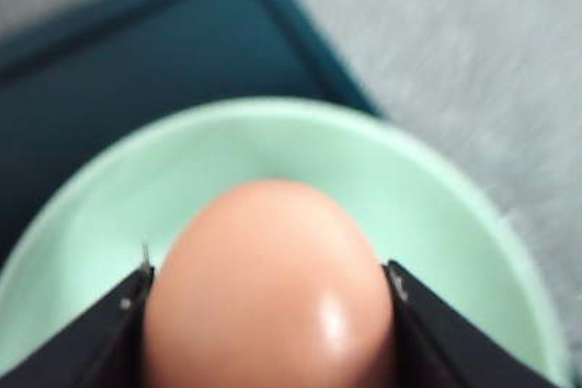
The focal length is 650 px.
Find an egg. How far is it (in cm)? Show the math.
Pixel: (269, 335)
Opposite edges: (144, 326), (391, 326)
Size in the image = 391 - 144 = 247 px
Actual size ≈ 3.9 cm
Distance from the camera = focal length * actual size / size in the image = 650 * 3.9 / 247 = 10.3 cm
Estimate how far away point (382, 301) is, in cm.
10.4
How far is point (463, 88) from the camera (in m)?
0.26
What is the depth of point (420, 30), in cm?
26.2
